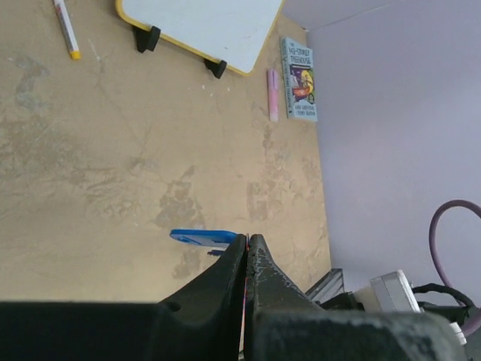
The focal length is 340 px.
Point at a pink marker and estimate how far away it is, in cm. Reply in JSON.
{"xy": [272, 74], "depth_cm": 76.6}
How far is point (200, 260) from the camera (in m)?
0.54
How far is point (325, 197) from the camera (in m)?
1.05
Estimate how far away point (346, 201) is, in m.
1.02
